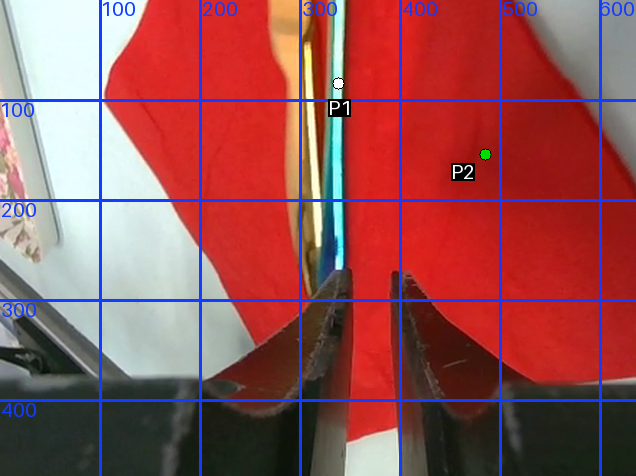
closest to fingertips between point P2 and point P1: Point P2.
